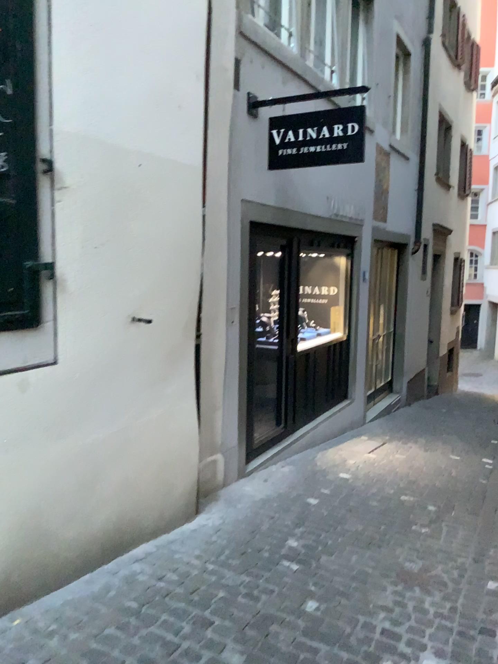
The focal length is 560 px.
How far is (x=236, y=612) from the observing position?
97.7 inches

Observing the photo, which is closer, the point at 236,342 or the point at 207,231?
the point at 207,231

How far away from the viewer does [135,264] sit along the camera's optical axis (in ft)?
9.16

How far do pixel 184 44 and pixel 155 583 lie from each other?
2765 millimetres

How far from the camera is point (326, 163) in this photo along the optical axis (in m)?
4.08

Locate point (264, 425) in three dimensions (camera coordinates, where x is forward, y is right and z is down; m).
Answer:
(5.00, 0.15, 0.91)

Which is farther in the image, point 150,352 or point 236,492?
point 236,492

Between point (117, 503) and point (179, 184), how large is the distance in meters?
1.73

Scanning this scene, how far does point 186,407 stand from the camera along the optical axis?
3.36 m

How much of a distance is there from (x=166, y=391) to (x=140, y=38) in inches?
71.5

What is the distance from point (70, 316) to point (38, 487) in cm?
74

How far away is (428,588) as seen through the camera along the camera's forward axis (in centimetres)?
295

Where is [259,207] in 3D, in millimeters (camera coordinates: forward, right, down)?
(4512, 93, -953)

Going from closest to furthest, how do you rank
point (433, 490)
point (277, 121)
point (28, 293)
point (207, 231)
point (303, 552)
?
point (28, 293)
point (303, 552)
point (207, 231)
point (277, 121)
point (433, 490)

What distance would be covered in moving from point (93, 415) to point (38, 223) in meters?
0.93

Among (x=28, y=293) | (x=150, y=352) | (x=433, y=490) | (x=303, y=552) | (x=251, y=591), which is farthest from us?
(x=433, y=490)

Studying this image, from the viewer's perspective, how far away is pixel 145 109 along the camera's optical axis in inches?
108

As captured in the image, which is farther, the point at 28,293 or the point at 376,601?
the point at 376,601

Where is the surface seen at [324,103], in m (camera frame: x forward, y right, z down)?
(4.12, 0.57, -1.64)

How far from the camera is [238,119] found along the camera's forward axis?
419 cm

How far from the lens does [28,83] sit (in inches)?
85.0

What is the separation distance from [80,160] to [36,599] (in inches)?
75.9

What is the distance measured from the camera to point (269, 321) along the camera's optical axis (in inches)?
193
